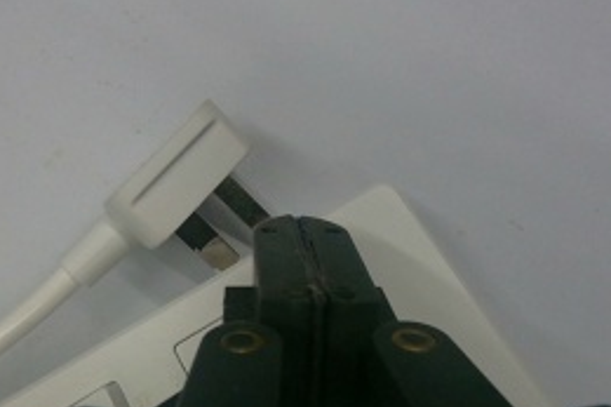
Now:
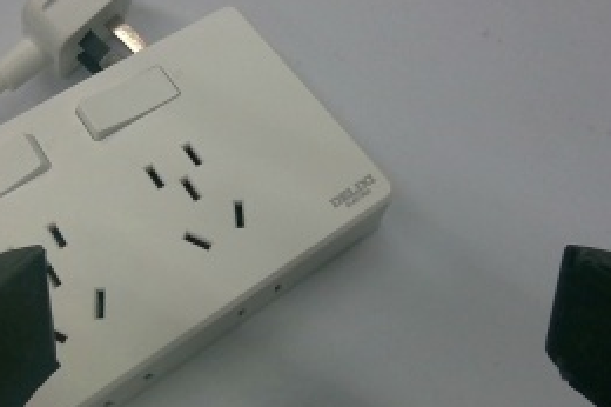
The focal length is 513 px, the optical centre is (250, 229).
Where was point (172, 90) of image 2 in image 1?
hidden
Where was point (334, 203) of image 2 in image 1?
out of view
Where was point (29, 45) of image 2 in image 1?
[111, 235]
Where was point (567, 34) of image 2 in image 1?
out of view
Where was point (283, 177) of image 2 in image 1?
out of view
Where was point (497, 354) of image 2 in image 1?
out of view
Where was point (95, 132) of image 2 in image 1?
hidden
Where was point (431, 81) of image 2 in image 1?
out of view
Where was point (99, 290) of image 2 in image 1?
out of view
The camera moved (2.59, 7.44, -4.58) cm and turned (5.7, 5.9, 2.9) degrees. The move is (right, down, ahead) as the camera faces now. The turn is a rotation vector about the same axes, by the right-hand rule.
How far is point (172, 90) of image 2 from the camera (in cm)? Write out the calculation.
In image 1: hidden, so can't triangulate
Estimated depth ~ 15.6 cm
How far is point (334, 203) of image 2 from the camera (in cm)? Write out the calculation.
In image 1: out of view, so can't triangulate
Estimated depth ~ 14.3 cm
